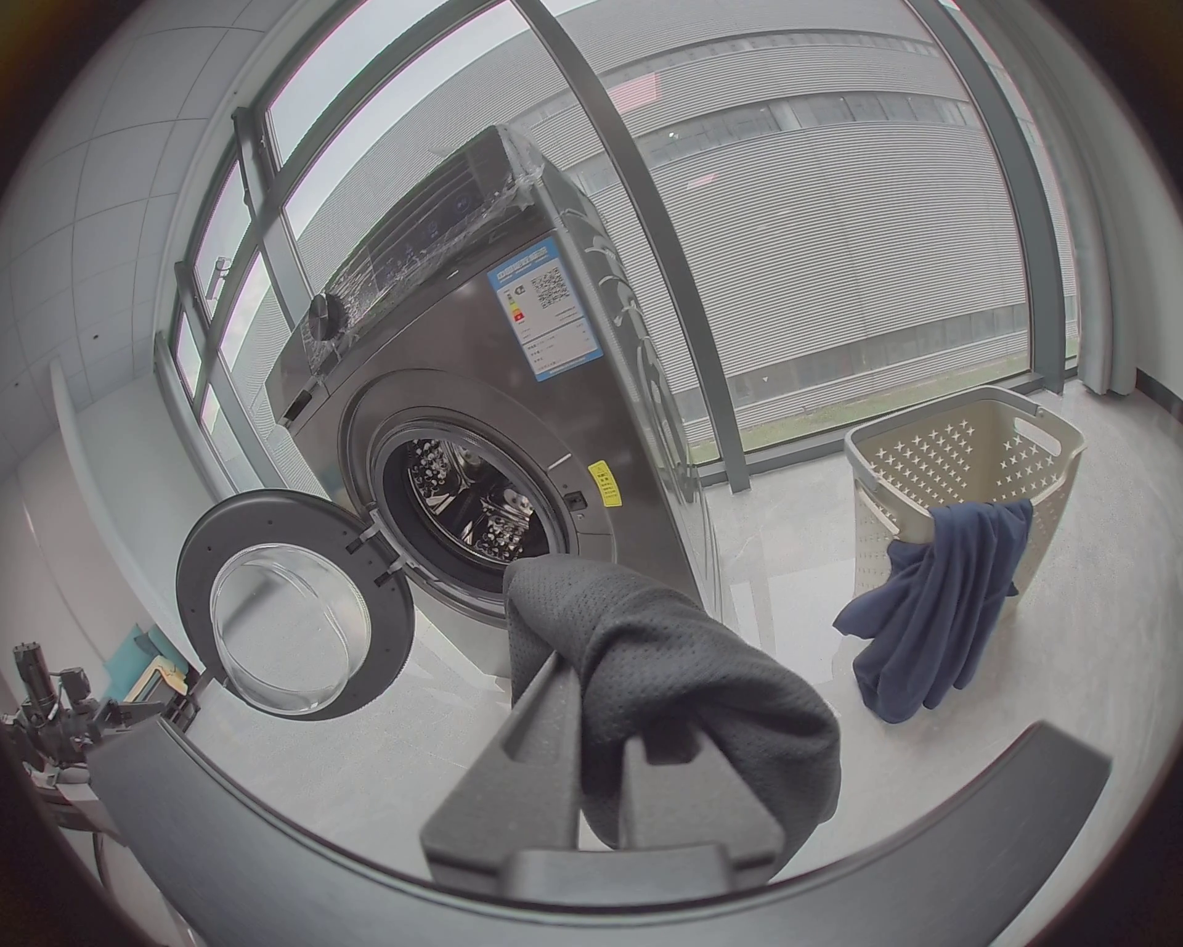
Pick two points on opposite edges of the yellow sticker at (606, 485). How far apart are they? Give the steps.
True span ≈ 5.2 cm
Endpoints: (596, 461), (616, 506)
Span in the image = √((616 − 596)² + (506 − 461)²) = 49 px
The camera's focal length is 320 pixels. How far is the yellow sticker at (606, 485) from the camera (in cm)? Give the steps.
Distance from the camera = focal length × true span / span in the image = 320 × 5.2 / 49 = 34.0 cm
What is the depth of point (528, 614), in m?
0.093
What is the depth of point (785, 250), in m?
0.727
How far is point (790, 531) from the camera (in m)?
0.753
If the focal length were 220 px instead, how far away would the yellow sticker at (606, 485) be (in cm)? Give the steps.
Distance from the camera = focal length × true span / span in the image = 220 × 5.2 / 49 = 23.3 cm
